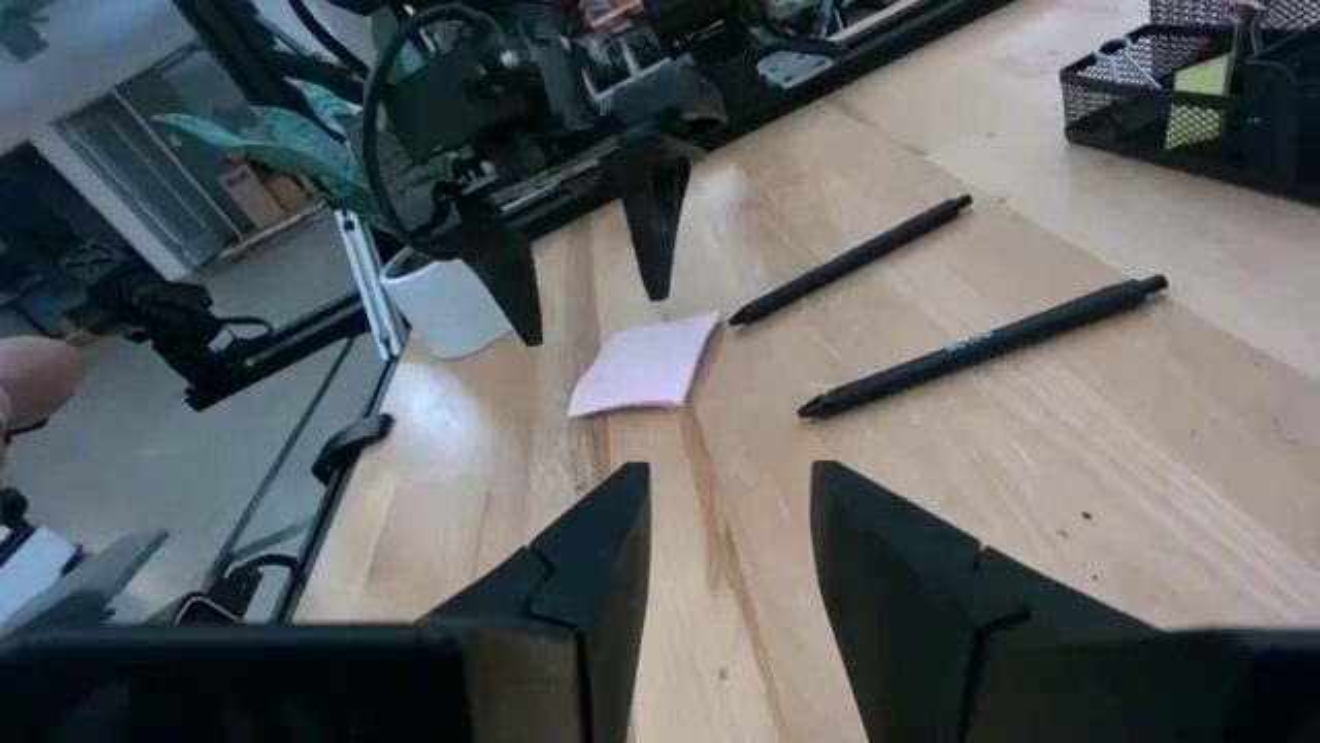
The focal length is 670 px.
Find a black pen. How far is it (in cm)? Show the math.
Location: (1120, 298)
Edges: (800, 412), (1165, 282)
Size in pixels = √((1165 - 800)² + (412 - 282)²) = 387 px
True size ≈ 14.6 cm
Distance = focal length × true size / size in pixels = 670 × 14.6 / 387 = 25.3 cm
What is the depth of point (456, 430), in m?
0.419
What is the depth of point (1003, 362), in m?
0.263
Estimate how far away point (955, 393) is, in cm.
26.2
